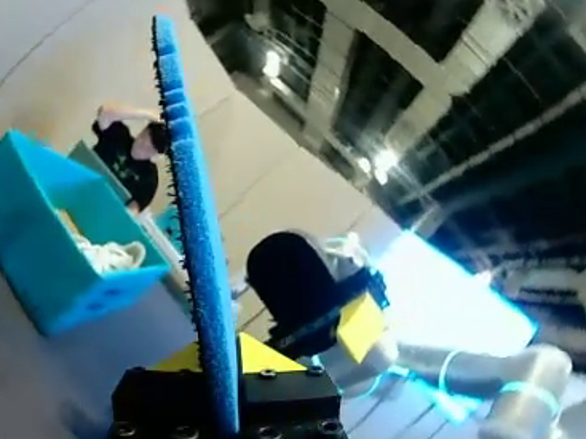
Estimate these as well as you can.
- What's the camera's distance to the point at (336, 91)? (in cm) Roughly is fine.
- Roughly 568 cm from the viewpoint.
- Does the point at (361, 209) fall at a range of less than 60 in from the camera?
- no
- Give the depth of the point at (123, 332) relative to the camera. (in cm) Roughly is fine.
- It's about 59 cm away.
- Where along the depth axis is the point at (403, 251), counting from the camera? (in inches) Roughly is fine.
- Roughly 77 in from the viewpoint.
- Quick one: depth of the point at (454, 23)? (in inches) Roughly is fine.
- Roughly 131 in.
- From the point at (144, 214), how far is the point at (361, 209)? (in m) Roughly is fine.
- Roughly 1.49 m in a straight line.
